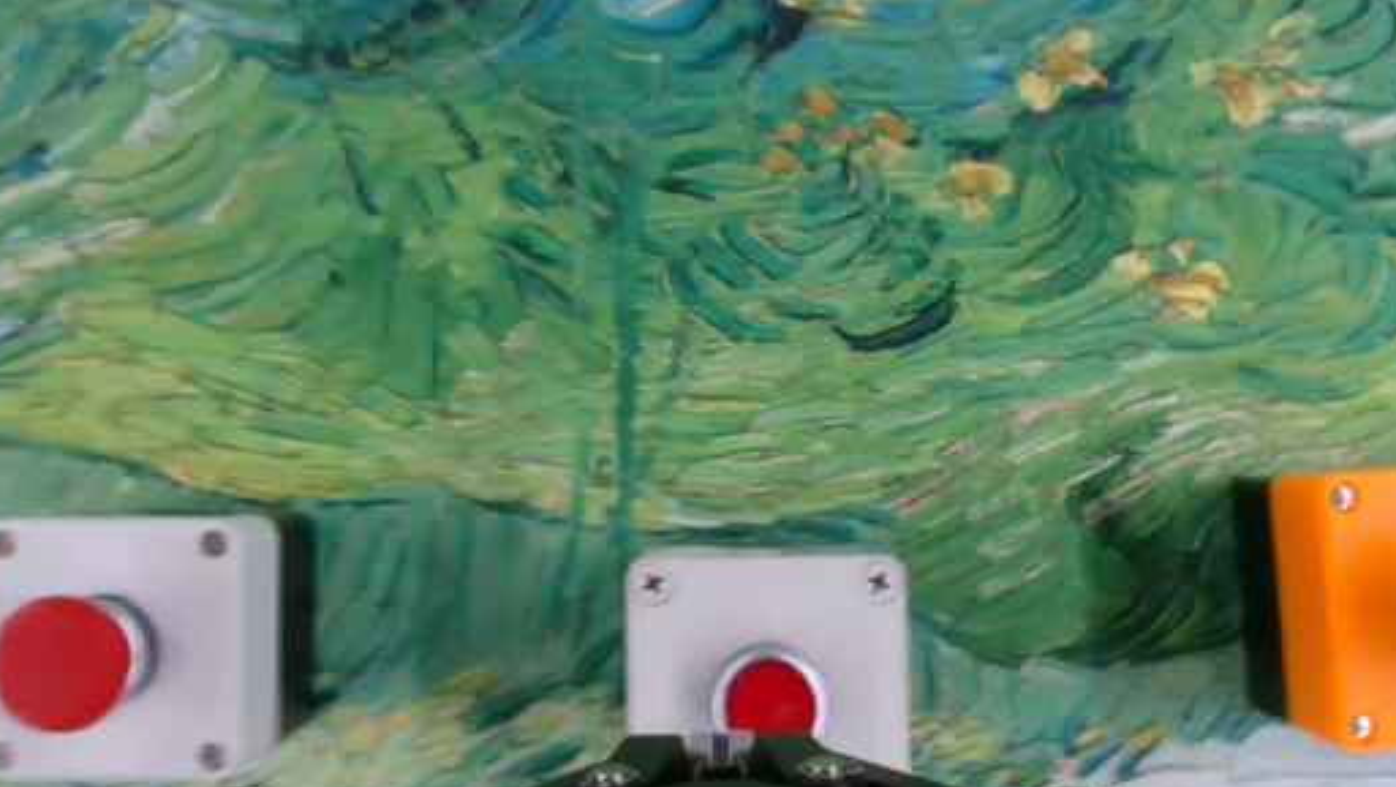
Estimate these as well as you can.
Width of the red cap @ column 58, row 654 please. Give it in millimetres. Roughly is fine. 34mm.
